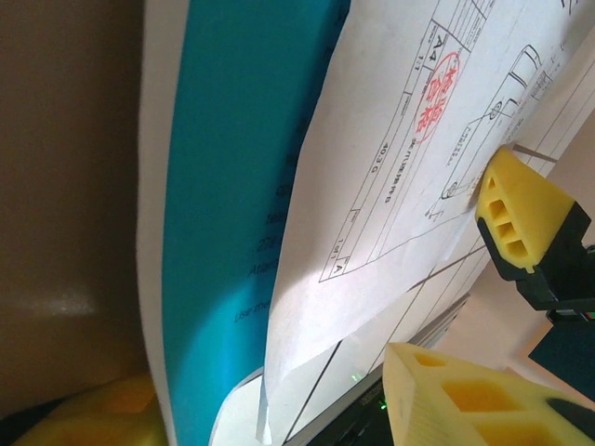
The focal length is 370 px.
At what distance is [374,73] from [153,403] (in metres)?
0.082

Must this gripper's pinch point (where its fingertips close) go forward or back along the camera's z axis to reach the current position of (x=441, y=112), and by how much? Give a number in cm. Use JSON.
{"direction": "forward", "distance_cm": 2.5}

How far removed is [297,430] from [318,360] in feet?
0.272

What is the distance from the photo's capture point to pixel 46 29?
38 mm

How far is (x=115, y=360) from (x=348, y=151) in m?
0.069

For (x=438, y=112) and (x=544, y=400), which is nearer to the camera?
(x=544, y=400)

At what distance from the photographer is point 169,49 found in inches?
1.91

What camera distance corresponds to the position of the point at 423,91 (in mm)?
102

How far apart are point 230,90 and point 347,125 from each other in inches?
1.38

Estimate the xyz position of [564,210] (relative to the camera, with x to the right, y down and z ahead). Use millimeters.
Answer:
(152, -8, 206)

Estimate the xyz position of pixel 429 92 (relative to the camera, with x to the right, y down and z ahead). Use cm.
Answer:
(3.9, -3.8, 10.5)

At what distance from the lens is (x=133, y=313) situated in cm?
7.1

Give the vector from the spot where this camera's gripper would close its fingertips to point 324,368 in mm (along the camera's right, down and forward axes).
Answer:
(14, 42, 101)

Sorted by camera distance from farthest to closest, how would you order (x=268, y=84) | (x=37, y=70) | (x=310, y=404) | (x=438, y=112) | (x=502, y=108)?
(x=310, y=404) > (x=502, y=108) > (x=438, y=112) > (x=268, y=84) > (x=37, y=70)

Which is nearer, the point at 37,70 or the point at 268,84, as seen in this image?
the point at 37,70

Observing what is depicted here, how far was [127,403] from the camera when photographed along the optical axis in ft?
0.230

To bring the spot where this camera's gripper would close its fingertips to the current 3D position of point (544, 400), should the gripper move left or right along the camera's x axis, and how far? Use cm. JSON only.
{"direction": "right", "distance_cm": 4.2}

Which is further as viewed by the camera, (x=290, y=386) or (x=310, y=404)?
(x=310, y=404)

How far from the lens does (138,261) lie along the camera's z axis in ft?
0.200

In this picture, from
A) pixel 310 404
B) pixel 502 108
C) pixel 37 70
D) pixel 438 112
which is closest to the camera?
pixel 37 70

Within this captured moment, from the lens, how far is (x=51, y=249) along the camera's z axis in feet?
0.170

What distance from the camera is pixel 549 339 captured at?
52.3 centimetres

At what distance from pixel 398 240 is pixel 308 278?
63mm

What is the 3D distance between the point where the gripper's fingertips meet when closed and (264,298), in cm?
1.8

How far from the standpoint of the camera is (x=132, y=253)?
63 millimetres

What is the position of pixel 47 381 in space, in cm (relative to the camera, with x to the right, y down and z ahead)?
(-4.4, 2.8, 6.5)

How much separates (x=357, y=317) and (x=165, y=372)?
4.97 inches
